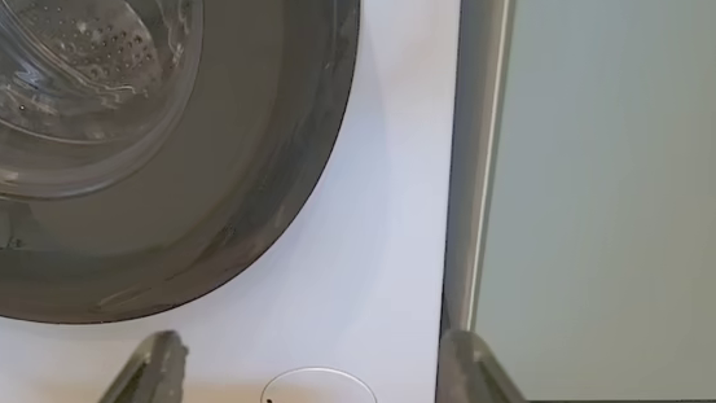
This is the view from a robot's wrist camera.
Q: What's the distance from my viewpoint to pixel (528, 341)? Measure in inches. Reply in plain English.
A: Looking through the camera, pixel (528, 341) is about 22.6 inches away.
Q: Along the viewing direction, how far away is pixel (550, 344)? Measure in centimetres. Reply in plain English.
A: Measured from the camera, pixel (550, 344) is 57.8 centimetres away.
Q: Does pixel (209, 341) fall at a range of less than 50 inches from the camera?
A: Yes
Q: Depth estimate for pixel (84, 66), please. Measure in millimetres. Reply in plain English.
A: The depth of pixel (84, 66) is 448 millimetres.
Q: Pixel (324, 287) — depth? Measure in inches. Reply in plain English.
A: The camera sees pixel (324, 287) at a depth of 20.5 inches.
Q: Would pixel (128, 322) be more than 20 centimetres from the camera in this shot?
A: Yes
